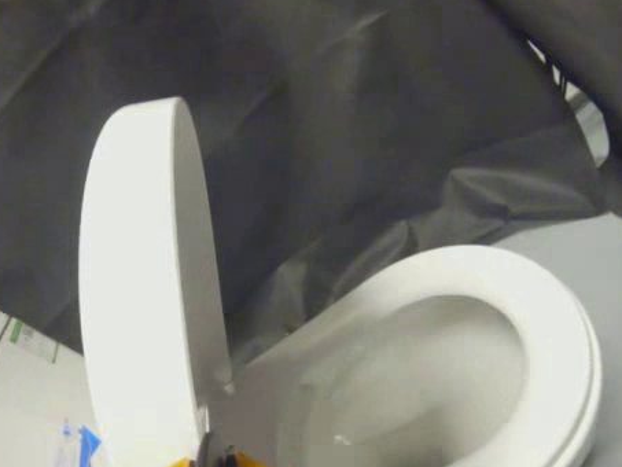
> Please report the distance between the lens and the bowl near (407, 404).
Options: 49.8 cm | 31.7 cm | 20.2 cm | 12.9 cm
49.8 cm
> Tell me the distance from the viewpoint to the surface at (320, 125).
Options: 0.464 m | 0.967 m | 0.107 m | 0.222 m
0.967 m
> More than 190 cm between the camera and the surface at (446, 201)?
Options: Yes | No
No
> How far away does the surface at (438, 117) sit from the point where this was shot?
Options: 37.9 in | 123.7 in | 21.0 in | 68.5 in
37.9 in
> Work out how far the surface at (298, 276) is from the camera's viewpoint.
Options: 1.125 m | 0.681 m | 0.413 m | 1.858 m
1.125 m
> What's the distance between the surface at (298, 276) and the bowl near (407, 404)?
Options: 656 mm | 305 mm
656 mm
